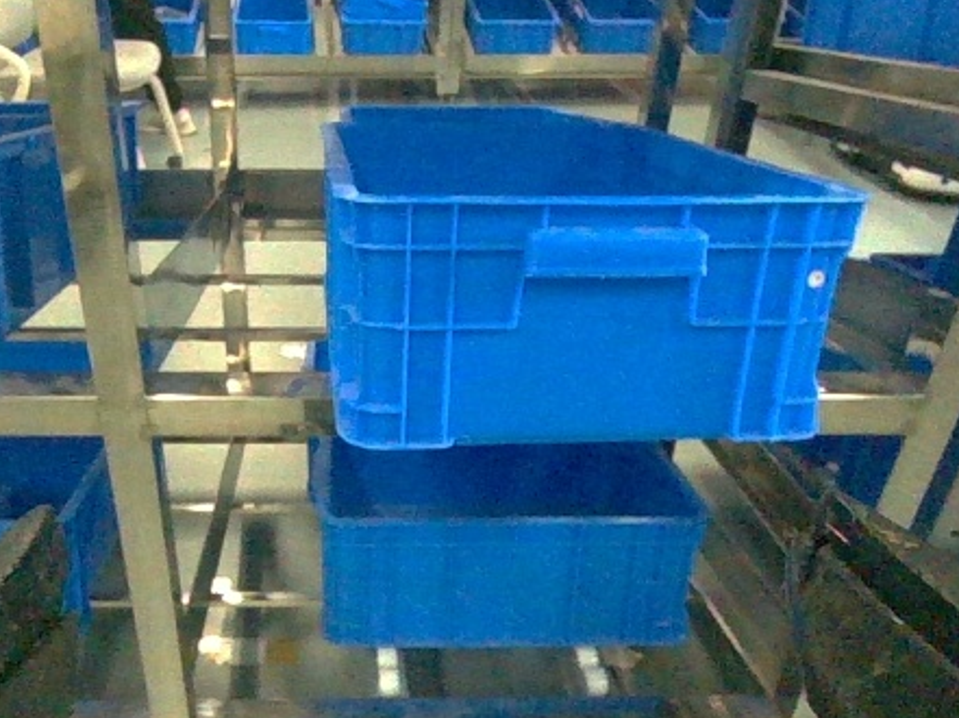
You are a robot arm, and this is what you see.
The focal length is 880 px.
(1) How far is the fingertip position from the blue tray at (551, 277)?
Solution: 17.5 in.
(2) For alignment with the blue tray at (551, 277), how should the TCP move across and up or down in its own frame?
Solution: 4.2 in to the right and 6.5 in down.
